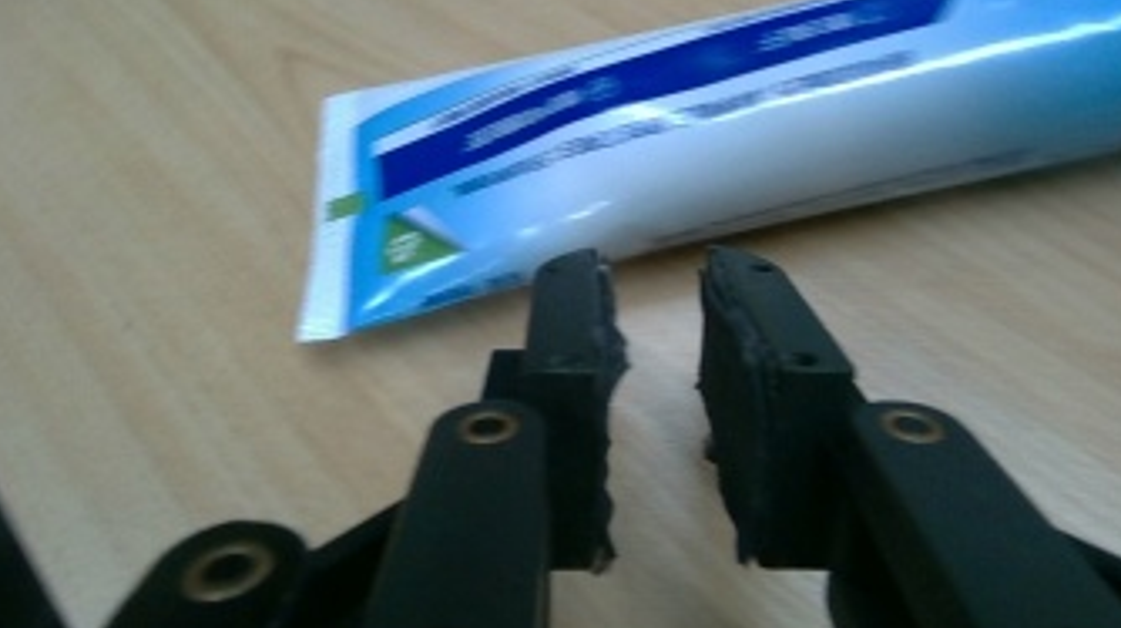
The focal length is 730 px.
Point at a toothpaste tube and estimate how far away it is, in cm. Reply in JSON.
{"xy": [1102, 41], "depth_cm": 11.5}
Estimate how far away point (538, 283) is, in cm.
9.1
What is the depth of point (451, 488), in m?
0.06
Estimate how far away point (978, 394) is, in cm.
12.3
